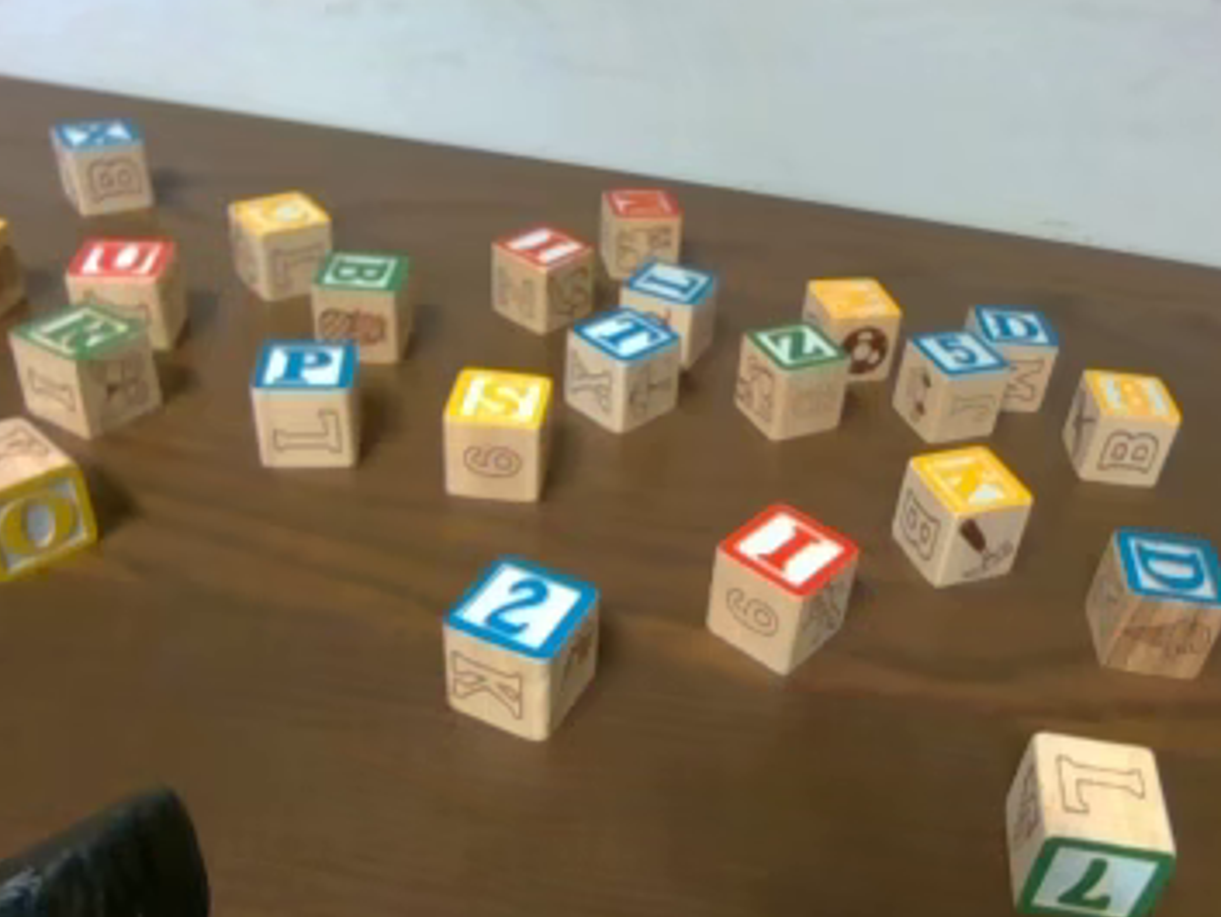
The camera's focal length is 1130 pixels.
Question: Find the true width of the block near (527, 617). Give it in centimetres.
Answer: 4.0 cm

Question: How far is the yellow-faced cube near (1, 482) from me, looking through this camera? Give it in centimetres.
Answer: 29.4 cm

Question: What's the straight distance from the block near (527, 617) over to the yellow-faced cube near (1, 482)? Give it in centimetres.
Answer: 14.7 cm

